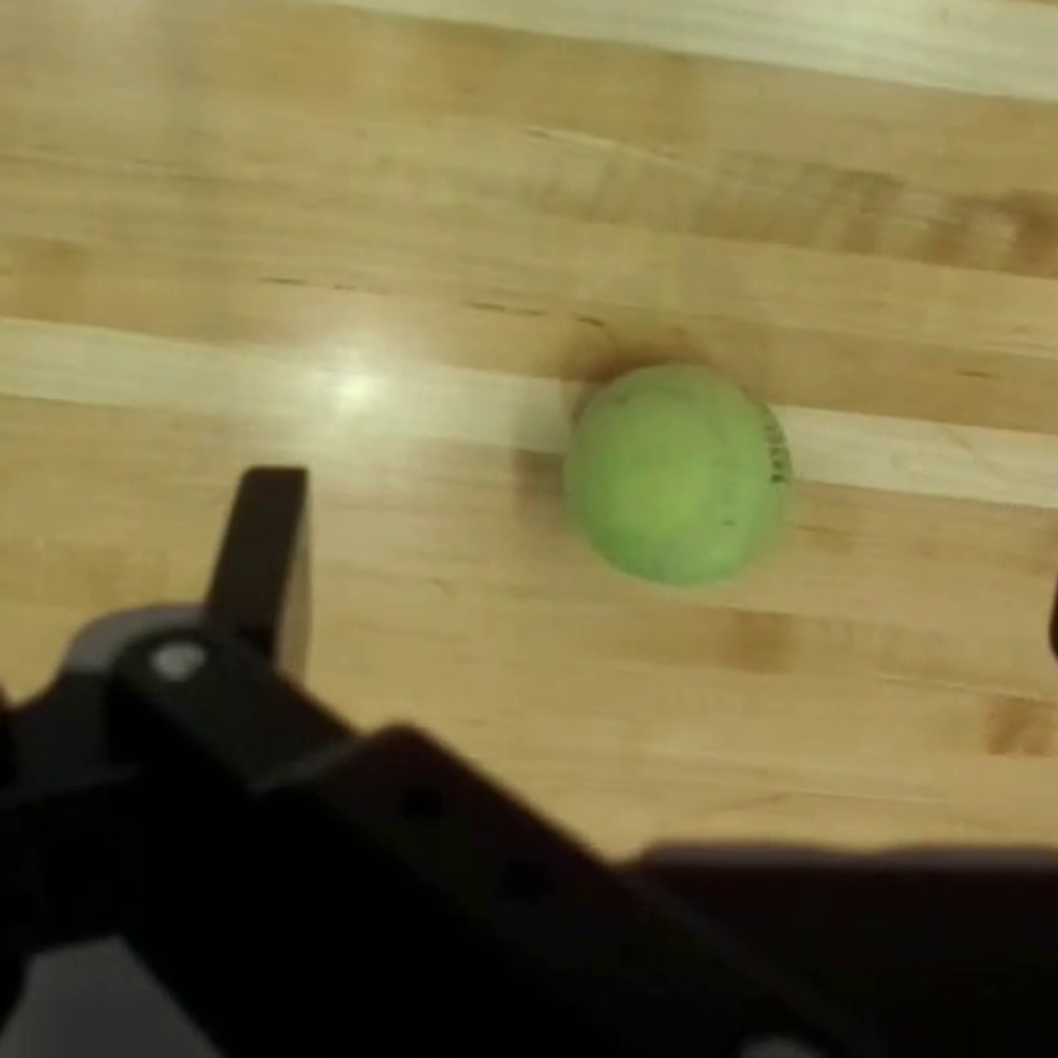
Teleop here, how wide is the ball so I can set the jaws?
6.4 cm.
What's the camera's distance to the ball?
37.7 cm.
